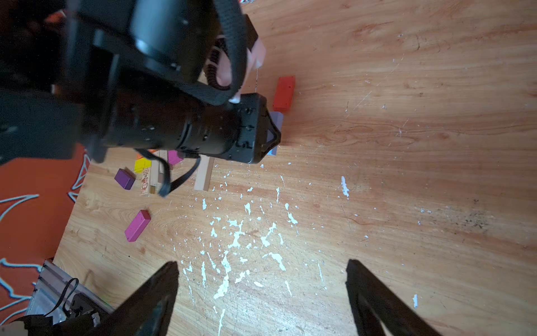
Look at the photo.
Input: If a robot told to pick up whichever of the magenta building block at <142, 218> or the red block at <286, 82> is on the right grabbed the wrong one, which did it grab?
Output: The magenta building block
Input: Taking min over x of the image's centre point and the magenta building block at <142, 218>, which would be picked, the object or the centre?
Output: The object
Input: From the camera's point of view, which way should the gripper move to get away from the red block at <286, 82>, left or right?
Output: Left
